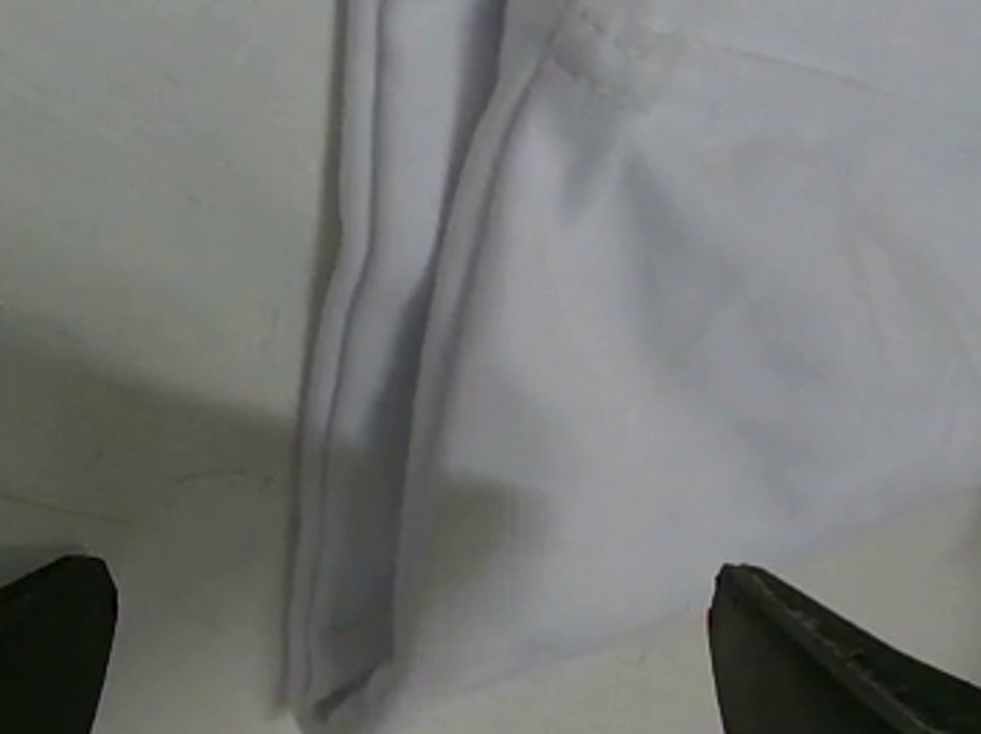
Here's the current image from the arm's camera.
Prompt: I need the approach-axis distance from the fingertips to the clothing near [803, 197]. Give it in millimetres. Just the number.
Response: 78

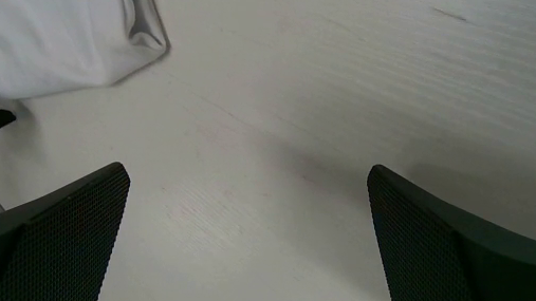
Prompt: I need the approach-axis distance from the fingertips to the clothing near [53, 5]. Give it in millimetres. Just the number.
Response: 185

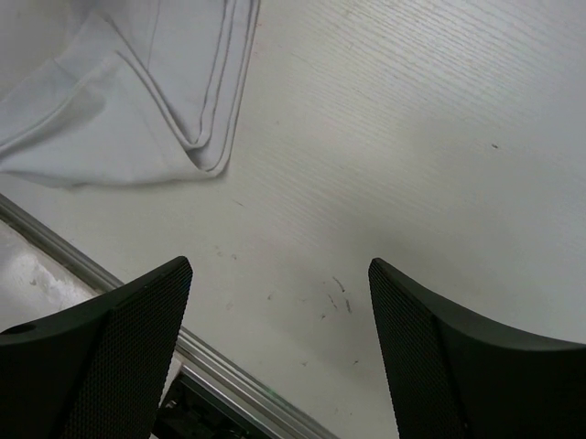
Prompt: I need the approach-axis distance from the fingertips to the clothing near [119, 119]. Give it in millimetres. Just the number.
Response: 217

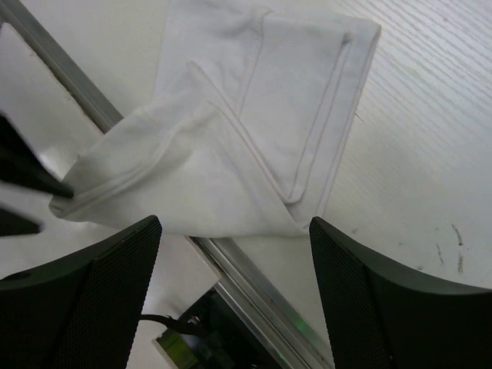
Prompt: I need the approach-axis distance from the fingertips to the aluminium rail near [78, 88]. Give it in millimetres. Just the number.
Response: 225

